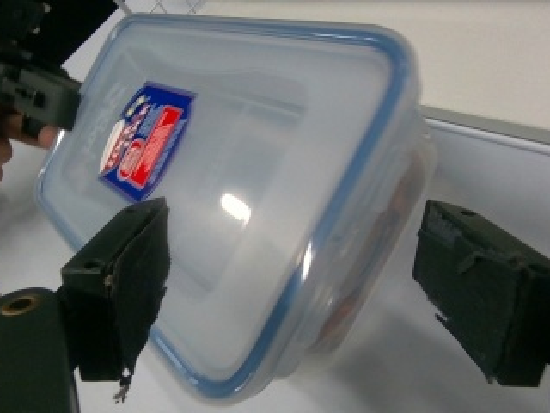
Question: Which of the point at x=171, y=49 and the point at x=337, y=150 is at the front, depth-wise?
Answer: Comparing how far the point at x=171, y=49 and the point at x=337, y=150 are from the camera, the nearer is the point at x=337, y=150.

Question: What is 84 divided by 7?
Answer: 12

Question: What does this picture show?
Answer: A clear plastic food container with a blue-edged lid and a blue and red label is tilted on a white surface between dark gripper jaws.

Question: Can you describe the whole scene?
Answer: A translucent plastic container with a blue-trimmed lid and a blue and red label sits tilted over a white surface. Two worn black gripper jaws reach in from the left and right of the foreground. At the upper left, another dark device and part of a hand are visible by the container's edge.

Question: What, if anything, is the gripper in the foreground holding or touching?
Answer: Nothing that can be seen

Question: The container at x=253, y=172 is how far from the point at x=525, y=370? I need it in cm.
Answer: Straight-line distance, the point at x=525, y=370 to the container at x=253, y=172: 9.1 centimeters.

